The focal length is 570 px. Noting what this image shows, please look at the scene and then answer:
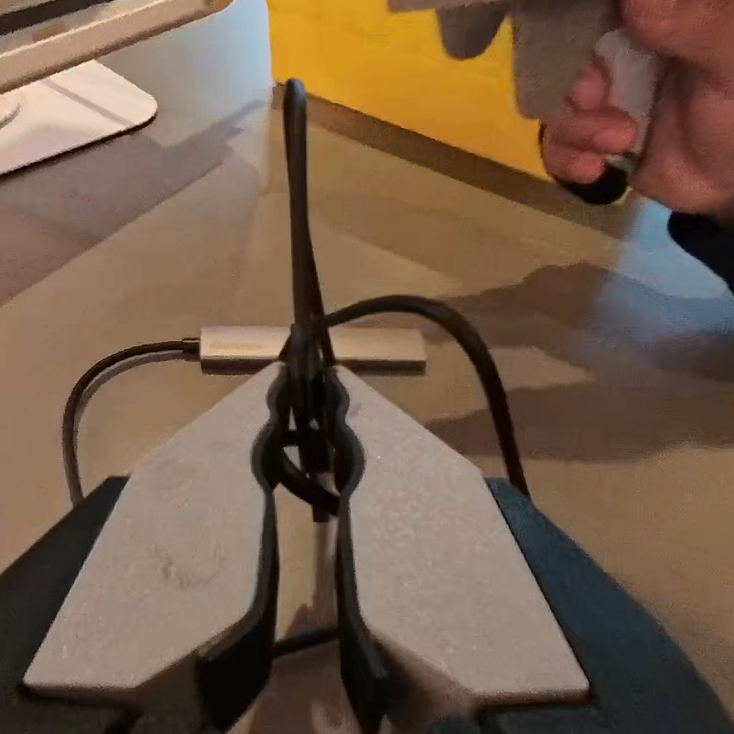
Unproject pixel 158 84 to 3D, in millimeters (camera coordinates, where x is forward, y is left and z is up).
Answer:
(426, 157, 203)

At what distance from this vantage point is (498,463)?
24.6 centimetres

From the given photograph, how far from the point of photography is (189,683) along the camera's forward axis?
0.060 metres

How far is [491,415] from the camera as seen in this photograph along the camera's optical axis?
26.2 centimetres

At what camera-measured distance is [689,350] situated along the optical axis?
0.315 m

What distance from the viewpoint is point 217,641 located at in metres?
0.064

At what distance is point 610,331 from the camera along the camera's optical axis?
316 mm

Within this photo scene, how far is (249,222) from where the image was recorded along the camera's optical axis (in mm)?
332

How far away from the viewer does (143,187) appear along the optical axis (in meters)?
0.338

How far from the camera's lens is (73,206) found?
316 millimetres

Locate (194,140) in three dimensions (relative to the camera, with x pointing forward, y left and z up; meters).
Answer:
(0.380, 0.117, 0.145)
